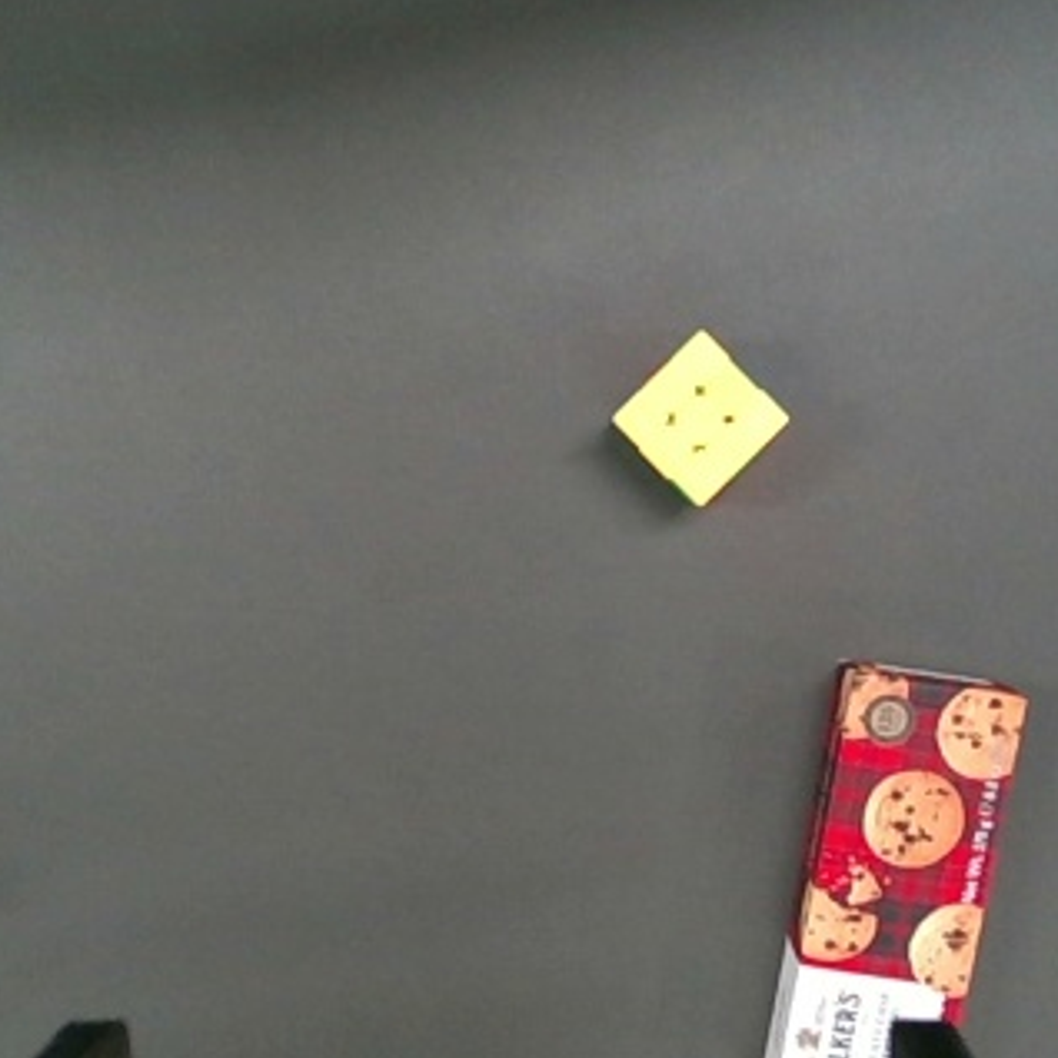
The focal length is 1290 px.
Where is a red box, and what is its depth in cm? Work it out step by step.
Position in the image: (903, 863)
Edges: (801, 894), (981, 930)
Size in the image = sqrt((981 - 801)^2 + (930 - 894)^2) = 184 px
True size ≈ 8.8 cm
Distance = focal length * true size / size in the image = 1290 * 8.8 / 184 = 61.7 cm
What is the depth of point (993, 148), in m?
0.607
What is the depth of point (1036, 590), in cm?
63.4
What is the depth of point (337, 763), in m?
0.645
